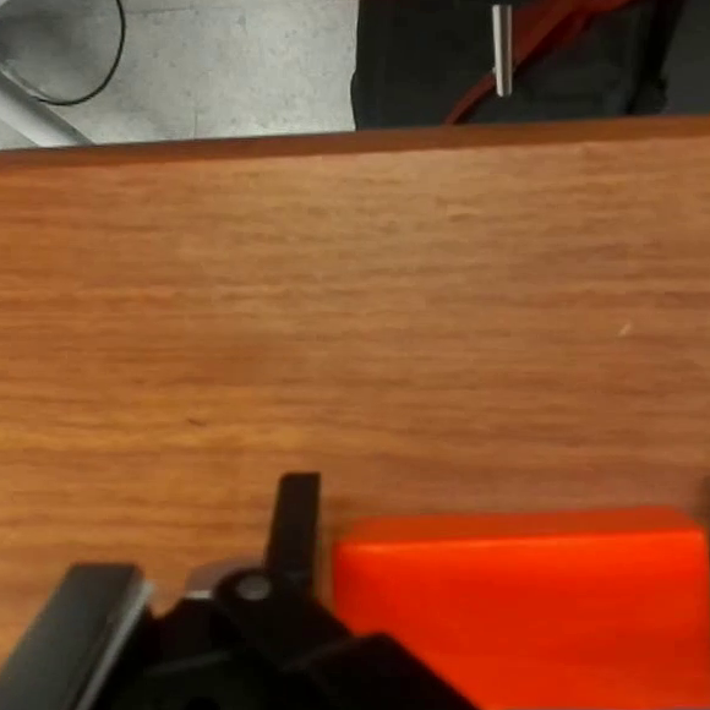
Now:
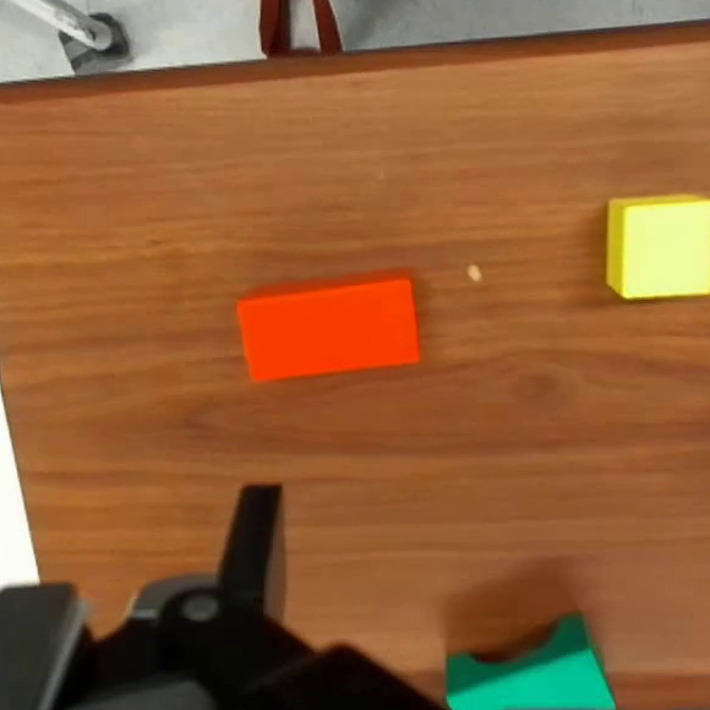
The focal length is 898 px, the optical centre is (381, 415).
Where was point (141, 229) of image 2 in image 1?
[173, 396]
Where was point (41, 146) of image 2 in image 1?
[26, 246]
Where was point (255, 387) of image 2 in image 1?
hidden
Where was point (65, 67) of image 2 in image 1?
hidden
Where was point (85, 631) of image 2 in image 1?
on the gripper
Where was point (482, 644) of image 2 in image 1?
out of view
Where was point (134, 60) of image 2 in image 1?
hidden
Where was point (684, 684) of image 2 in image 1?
out of view
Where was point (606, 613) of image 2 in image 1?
out of view
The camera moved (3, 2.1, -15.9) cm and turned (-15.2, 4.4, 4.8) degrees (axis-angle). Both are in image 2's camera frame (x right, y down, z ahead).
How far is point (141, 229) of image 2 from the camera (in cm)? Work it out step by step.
Same point in image 1: (173, 396)
Lens distortion: small
Without the rotation = (173, 396) rotated by (15.2, -4.4, -4.8) degrees = (77, 170)
Parallax in x = 77 − 141 = -64 px
Pixels from centre = 77 − 381 = -304 px
Depth = (focal length × move right − pixels from centre × move ahead) ÷ parallax = (898 × 3 − (-304) × (-15.9)) ÷ (-64) = (2694 − 4833.6) ÷ (-64) = -2139.6 ÷ (-64) = 33.4 cm
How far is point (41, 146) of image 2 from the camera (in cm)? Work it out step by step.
Same point in image 1: (26, 246)
Lens distortion: small
Without the rotation = (26, 246) rotated by (15.2, -4.4, -4.8) degrees = (-118, 7)
Parallax in x = -118 − 41 = -159 px
Pixels from centre = -118 − 381 = -499 px
Depth = (focal length × move right − pixels from centre × move ahead) ÷ parallax = (898 × 3 − (-499) × (-15.9)) ÷ (-159) = (2694 − 7934.1) ÷ (-159) = -5240.1 ÷ (-159) = 33.0 cm
